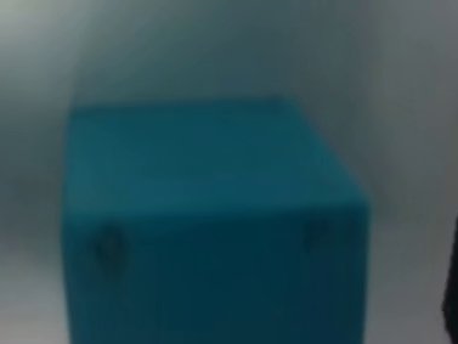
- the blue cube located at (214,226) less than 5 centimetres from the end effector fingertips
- Yes
